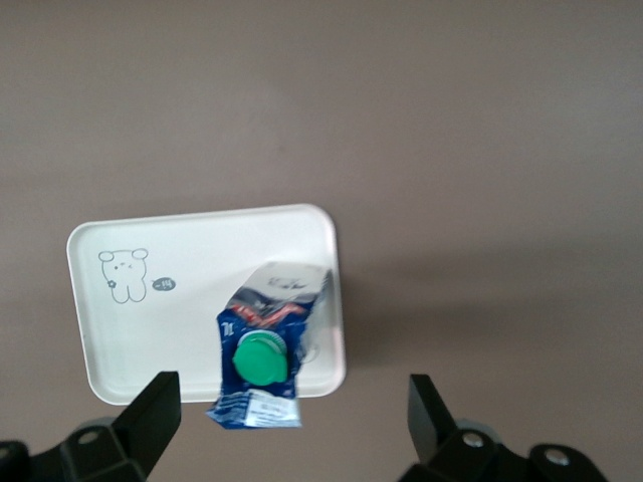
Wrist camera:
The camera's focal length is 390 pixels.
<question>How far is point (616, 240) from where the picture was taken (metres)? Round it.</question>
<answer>About 0.41 metres.</answer>
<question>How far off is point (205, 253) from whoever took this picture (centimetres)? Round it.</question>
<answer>It's about 45 centimetres away.</answer>
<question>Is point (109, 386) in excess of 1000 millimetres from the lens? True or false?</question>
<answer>false</answer>
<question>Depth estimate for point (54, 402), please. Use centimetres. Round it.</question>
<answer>The depth is 48 centimetres.</answer>
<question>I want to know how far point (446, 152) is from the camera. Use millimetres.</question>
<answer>414 millimetres.</answer>
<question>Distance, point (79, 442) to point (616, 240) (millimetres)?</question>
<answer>About 493 millimetres apart.</answer>
